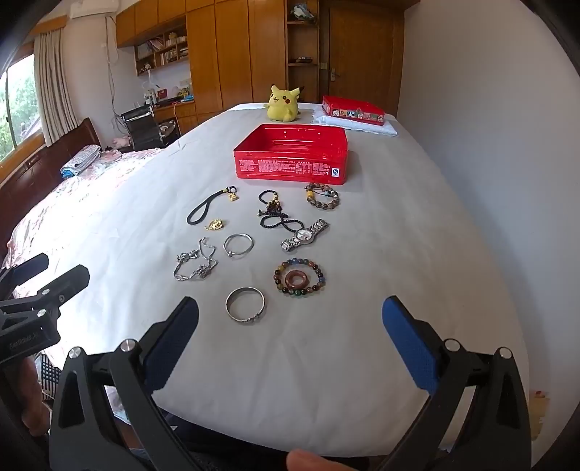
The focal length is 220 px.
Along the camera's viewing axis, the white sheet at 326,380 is 193 mm out.
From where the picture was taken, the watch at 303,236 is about 341 mm away.
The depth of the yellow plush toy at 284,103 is 760 mm.
